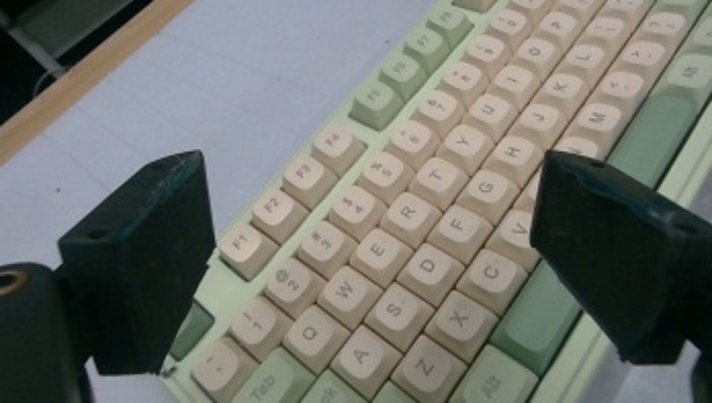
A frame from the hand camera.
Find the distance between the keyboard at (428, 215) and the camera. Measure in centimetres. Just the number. 16.5
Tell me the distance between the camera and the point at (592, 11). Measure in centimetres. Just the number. 20.2
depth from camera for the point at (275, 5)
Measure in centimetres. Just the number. 33.8
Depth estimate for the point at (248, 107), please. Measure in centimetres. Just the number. 27.9
